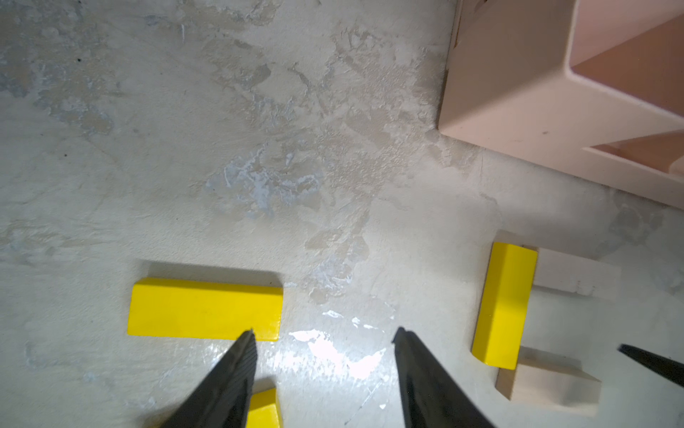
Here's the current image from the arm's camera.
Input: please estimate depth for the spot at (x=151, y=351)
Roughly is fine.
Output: Somewhere near 160 millimetres.
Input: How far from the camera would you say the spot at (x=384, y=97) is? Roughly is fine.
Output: Its depth is about 189 millimetres.
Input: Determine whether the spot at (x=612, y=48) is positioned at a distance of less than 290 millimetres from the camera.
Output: Yes
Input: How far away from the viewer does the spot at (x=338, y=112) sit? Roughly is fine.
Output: It's 182 millimetres away.
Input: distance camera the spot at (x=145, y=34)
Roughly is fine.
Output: Maybe 161 millimetres.
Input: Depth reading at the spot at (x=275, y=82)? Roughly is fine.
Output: It's 175 millimetres away.
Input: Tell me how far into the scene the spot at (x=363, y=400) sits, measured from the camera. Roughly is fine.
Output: I'd say 183 millimetres.
